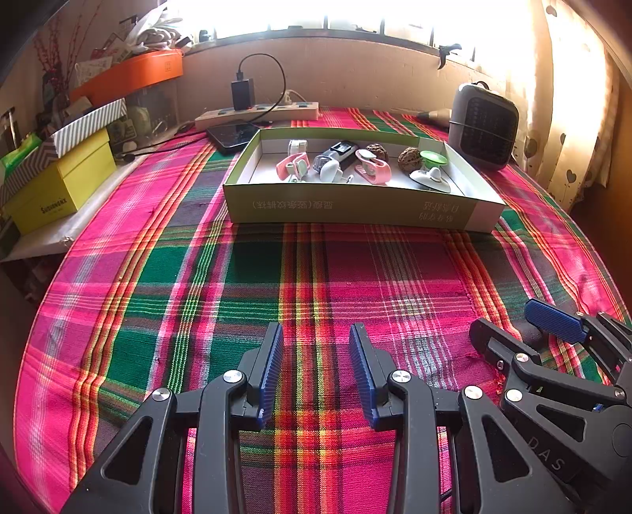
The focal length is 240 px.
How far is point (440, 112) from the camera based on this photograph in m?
0.430

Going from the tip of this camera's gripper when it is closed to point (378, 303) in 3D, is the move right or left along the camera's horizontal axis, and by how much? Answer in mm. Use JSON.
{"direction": "right", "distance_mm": 38}

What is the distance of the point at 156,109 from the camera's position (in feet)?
1.243

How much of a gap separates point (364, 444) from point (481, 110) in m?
0.410

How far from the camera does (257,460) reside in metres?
0.084

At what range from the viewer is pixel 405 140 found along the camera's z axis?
10.32 inches

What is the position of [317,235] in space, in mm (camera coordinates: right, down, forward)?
(1, -25, 180)

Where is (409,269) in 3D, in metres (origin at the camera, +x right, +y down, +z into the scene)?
(0.065, 0.001, 0.160)

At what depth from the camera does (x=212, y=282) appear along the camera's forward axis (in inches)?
5.94

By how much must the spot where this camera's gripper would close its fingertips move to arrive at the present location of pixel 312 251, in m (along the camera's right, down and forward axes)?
(-0.002, -0.047, 0.039)

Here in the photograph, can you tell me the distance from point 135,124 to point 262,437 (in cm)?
58.9

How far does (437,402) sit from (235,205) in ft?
0.572

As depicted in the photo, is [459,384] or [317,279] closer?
[459,384]

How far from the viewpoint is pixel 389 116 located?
1.551ft

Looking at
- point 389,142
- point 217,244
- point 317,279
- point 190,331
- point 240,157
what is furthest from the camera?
point 389,142

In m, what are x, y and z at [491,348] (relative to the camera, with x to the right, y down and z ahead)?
(0.092, 0.042, 0.098)

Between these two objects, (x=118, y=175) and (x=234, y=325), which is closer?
(x=234, y=325)

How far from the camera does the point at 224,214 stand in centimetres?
19.8

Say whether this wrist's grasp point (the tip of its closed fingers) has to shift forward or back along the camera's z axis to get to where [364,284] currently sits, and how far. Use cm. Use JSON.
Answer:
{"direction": "forward", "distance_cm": 2.1}

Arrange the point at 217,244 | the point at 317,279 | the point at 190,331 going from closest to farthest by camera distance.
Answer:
the point at 190,331 → the point at 317,279 → the point at 217,244

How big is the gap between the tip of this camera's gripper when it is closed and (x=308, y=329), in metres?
0.004

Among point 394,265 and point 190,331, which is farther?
point 394,265

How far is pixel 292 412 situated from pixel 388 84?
68.5cm

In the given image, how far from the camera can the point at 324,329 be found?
13.1 centimetres

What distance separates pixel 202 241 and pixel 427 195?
0.579 ft

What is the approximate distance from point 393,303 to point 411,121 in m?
0.524

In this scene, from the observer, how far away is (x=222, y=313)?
0.446 feet
